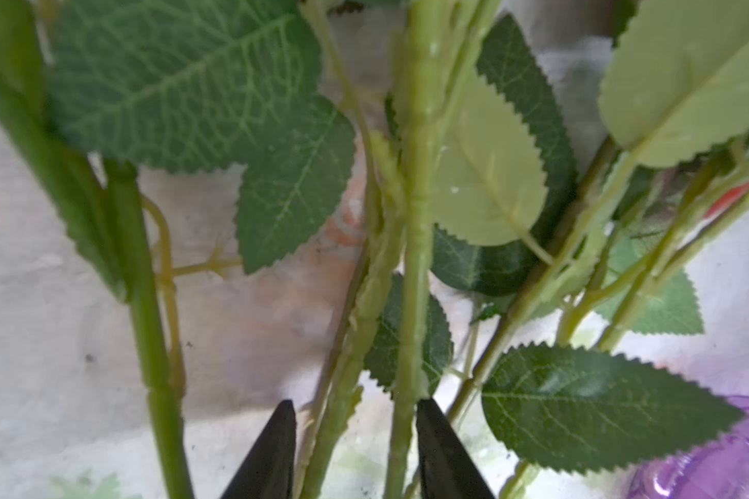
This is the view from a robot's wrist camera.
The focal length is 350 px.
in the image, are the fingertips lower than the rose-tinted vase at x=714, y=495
No

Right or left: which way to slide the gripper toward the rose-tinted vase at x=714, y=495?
Right

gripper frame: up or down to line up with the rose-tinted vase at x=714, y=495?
Down

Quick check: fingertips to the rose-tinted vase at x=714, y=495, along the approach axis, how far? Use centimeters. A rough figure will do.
Approx. 1 cm

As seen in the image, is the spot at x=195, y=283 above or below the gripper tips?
Above

